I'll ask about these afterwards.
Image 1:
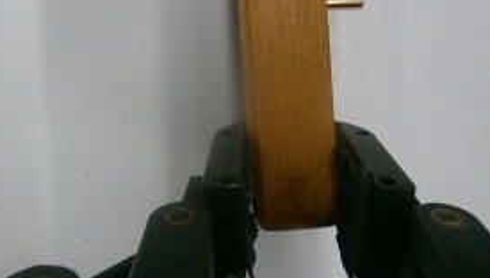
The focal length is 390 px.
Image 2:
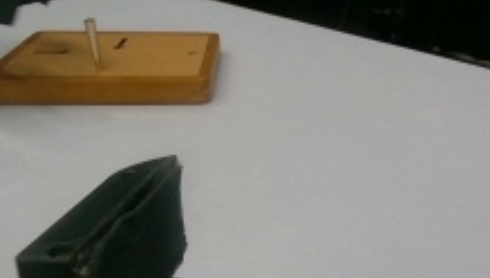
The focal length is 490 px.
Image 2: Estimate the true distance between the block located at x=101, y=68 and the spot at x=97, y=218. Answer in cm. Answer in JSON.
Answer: {"value_cm": 35.1}
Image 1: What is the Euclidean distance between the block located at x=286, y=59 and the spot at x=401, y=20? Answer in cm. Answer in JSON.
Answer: {"value_cm": 18.6}
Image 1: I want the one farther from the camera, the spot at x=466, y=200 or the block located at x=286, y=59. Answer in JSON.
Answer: {"value": "spot at x=466, y=200"}
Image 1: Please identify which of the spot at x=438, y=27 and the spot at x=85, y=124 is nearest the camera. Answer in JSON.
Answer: {"value": "spot at x=85, y=124"}
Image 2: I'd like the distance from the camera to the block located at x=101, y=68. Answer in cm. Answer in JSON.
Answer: {"value_cm": 41.0}
